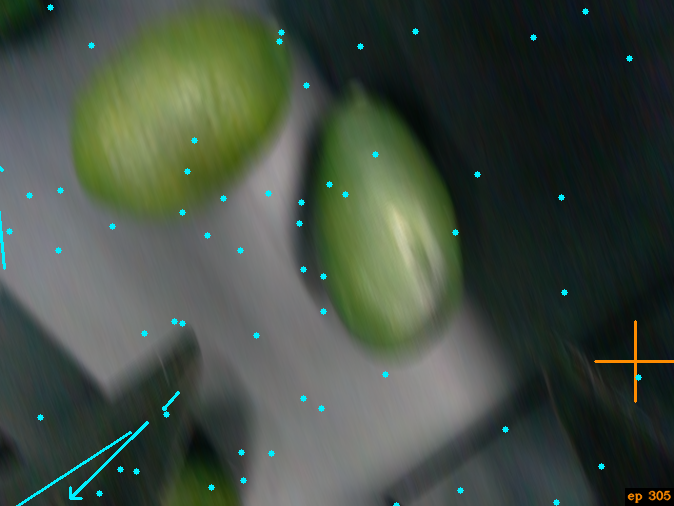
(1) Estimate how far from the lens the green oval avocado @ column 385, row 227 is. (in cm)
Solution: about 13.7 cm
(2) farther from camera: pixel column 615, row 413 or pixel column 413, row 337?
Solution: pixel column 413, row 337
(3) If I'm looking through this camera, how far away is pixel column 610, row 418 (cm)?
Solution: about 7.9 cm
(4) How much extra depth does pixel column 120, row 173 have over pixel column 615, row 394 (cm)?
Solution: about 4.2 cm
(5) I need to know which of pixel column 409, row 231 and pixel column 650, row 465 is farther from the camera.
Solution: pixel column 409, row 231
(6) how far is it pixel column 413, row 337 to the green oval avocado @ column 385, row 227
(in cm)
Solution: about 4.2 cm
